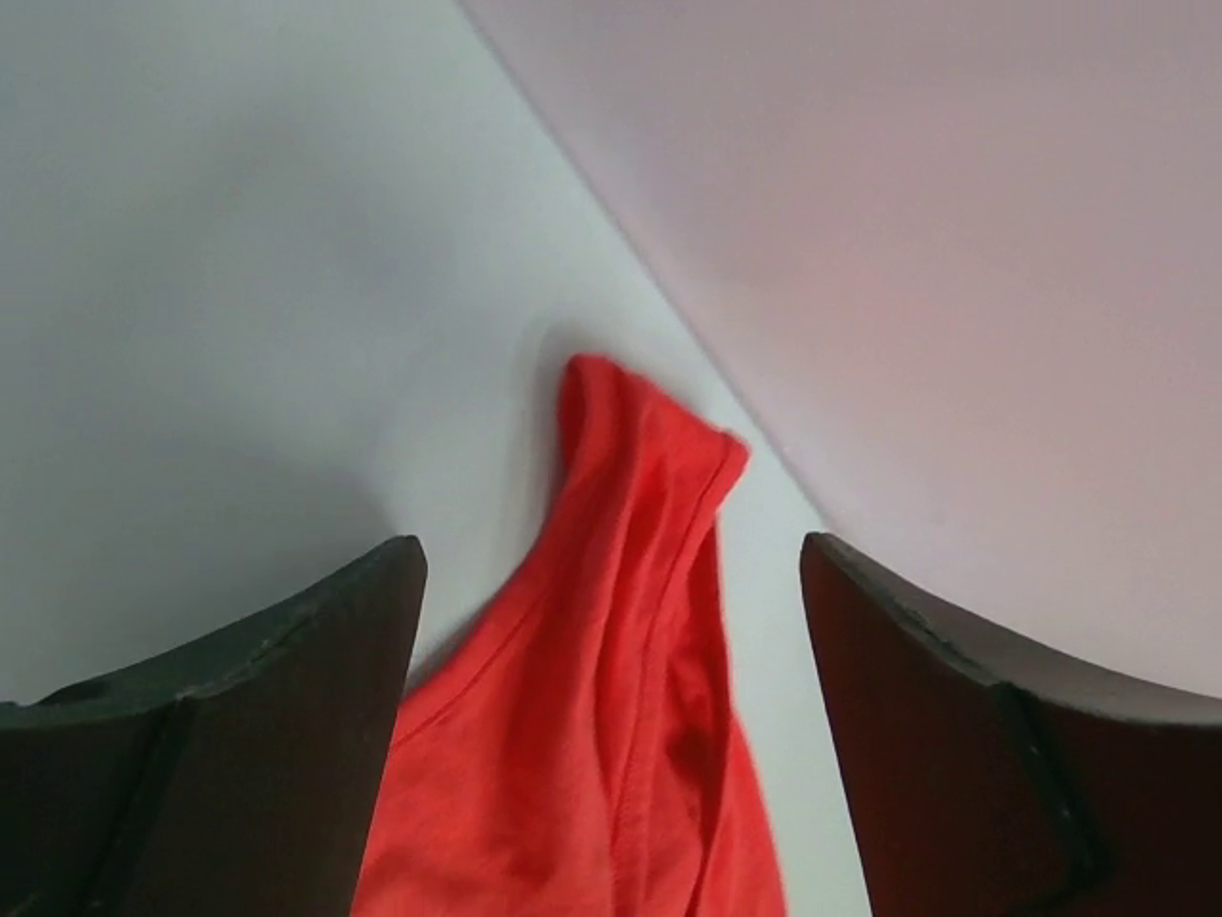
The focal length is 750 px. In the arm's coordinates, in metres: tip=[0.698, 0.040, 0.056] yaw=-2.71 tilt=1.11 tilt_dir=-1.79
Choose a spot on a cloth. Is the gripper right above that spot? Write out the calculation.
Cloth: pixel (569, 774)
Spot straight below the gripper: (490, 525)
Offset right in the image ~ 0.012 m
Offset up in the image ~ -0.062 m
Image right, in the arm's axes = (cos(yaw), sin(yaw)) = (cos(-2.71), sin(-2.71)) = (-0.908, -0.418)
Image up, in the arm's axes = (-sin(yaw), cos(yaw)) = (0.418, -0.908)
Move = offset right * image right + offset up * image up = 0.012 * (-0.908, -0.418) + (-0.062) * (0.418, -0.908) = (-0.037, 0.051) m
Target = tip + move = (0.698, 0.040) + (-0.037, 0.051) = (0.661, 0.091) m
Distance to move = sqrt((-0.037)**2 + 0.051**2) = 0.063 m
Lined up (within 0.02 m)? 0.063 >= 0.02, so no
